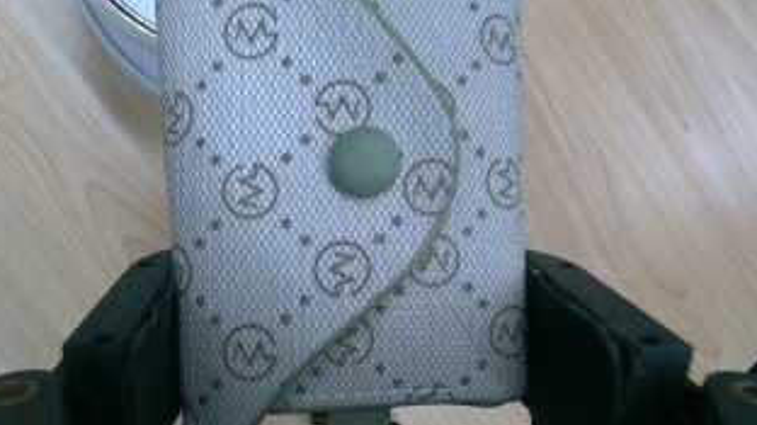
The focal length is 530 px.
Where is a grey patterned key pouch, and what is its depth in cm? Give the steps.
Position in the image: (338, 83)
Opposite edges: (172, 207), (517, 201)
Size in the image = sqrt((517 - 172)**2 + (207 - 201)**2) = 345 px
Actual size ~ 5.3 cm
Distance from the camera = focal length * actual size / size in the image = 530 * 5.3 / 345 = 8.1 cm
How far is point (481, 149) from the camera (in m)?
0.08
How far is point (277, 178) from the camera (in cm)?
7.7
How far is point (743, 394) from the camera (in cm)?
6.3
